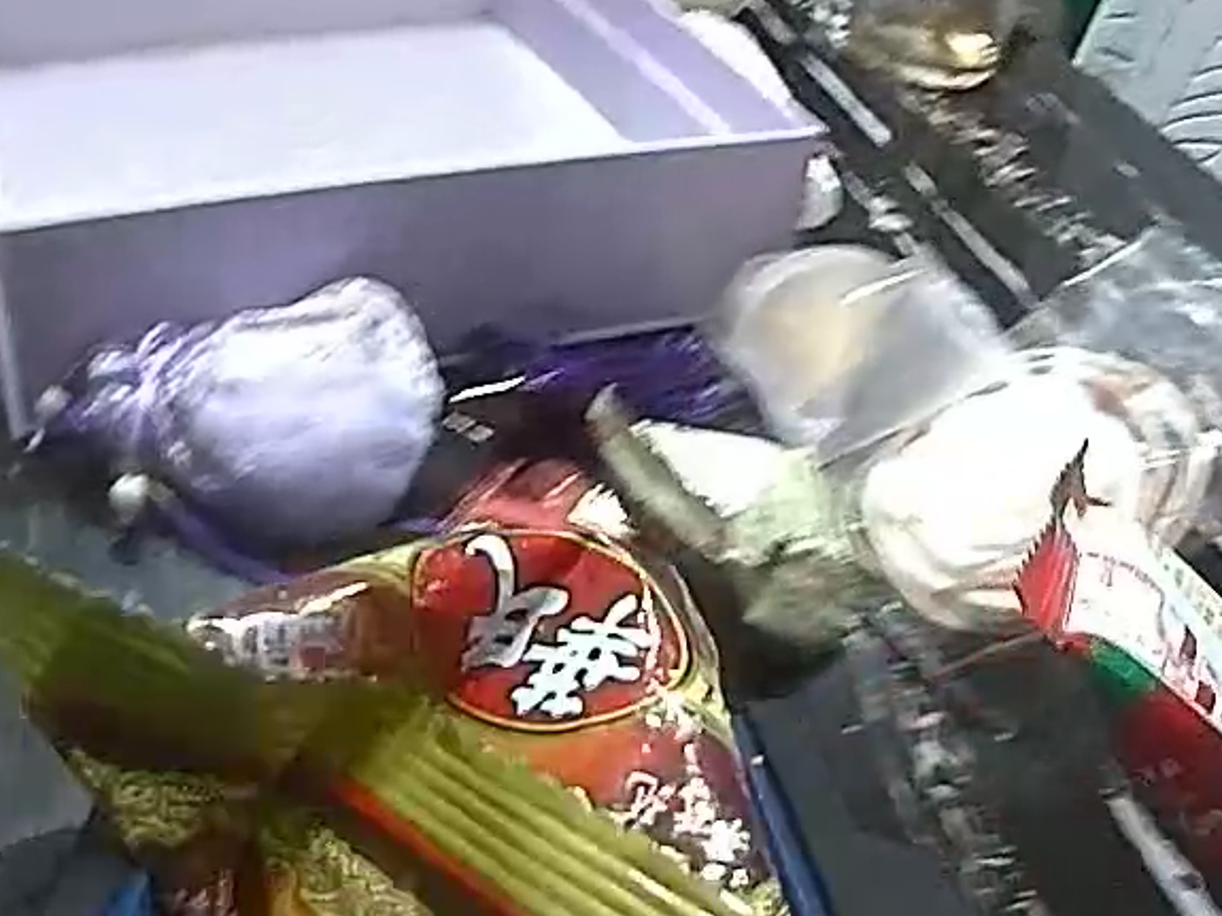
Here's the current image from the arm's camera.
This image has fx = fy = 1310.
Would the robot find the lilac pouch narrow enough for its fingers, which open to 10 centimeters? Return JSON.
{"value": true}
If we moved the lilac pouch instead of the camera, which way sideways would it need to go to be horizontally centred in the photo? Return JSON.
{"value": "right"}
